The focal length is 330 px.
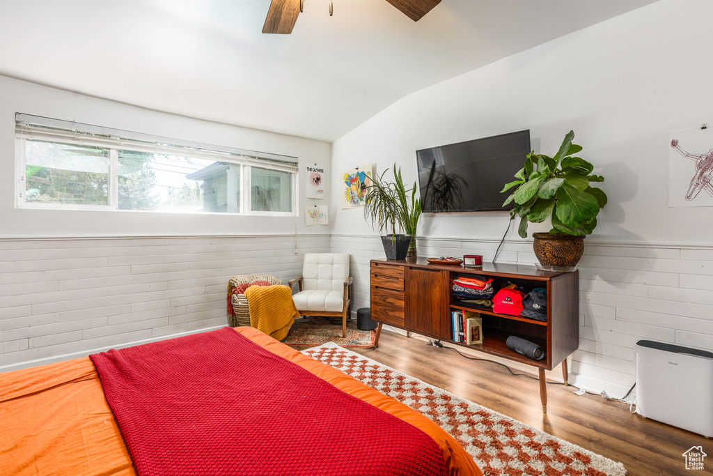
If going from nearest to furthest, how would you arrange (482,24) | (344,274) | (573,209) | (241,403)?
(241,403) < (573,209) < (482,24) < (344,274)

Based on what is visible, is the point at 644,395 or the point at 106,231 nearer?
the point at 644,395

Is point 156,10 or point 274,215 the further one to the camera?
point 274,215

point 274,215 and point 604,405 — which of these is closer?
point 604,405

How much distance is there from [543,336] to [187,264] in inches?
137

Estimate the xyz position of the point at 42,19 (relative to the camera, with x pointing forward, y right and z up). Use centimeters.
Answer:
(221, -209, 145)

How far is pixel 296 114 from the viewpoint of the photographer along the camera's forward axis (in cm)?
391

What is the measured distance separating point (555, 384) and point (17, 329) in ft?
14.2

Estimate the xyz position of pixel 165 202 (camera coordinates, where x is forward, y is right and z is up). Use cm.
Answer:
(359, -207, 38)

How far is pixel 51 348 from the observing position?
2883 mm

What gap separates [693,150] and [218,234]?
4.11 m

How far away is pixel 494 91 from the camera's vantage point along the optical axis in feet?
9.72

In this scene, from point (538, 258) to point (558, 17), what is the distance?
170 centimetres

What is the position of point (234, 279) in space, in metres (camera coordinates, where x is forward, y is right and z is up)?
(3.73, -1.36, -0.46)

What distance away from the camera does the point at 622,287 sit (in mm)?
2307

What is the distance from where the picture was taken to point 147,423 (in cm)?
107

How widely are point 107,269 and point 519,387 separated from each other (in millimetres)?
3735

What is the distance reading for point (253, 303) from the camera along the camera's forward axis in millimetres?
3201

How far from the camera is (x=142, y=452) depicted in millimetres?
927

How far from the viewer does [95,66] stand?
8.82 ft

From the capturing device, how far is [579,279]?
2.49 m

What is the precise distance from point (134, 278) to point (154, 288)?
0.67 feet

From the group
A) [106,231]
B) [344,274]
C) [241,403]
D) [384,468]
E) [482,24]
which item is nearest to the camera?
[384,468]
